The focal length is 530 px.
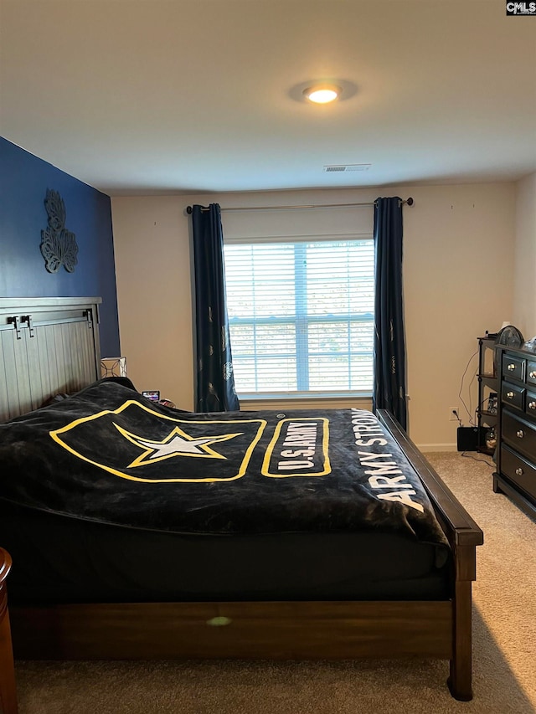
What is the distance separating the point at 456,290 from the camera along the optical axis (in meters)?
4.57

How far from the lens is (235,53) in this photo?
1984 mm

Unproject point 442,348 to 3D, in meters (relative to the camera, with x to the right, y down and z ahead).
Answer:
(1.52, -0.07, 4.63)

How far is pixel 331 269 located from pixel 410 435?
63.9 inches

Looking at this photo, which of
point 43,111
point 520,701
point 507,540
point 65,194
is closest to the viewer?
point 520,701

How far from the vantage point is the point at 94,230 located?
13.7ft

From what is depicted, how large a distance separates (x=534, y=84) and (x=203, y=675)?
9.14 feet

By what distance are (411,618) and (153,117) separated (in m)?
2.48

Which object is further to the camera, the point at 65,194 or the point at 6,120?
the point at 65,194

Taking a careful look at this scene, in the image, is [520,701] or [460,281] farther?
[460,281]

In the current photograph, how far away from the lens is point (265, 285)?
4.73 m

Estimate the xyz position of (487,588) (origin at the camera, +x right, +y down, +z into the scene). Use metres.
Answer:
(1.06, 1.11, 2.56)

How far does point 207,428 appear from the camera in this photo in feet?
10.1

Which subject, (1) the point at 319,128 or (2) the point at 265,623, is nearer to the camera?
(2) the point at 265,623

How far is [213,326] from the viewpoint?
4.55 metres

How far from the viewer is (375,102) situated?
2506 millimetres

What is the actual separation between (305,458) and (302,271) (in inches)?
101

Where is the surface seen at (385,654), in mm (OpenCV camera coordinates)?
(416, 1053, 1880)

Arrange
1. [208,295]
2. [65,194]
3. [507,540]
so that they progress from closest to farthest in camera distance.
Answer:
[507,540] < [65,194] < [208,295]

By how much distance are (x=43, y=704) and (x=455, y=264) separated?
13.5ft

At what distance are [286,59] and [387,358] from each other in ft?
9.53

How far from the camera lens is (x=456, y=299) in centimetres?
458

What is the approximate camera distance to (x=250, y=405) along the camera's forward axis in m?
4.83
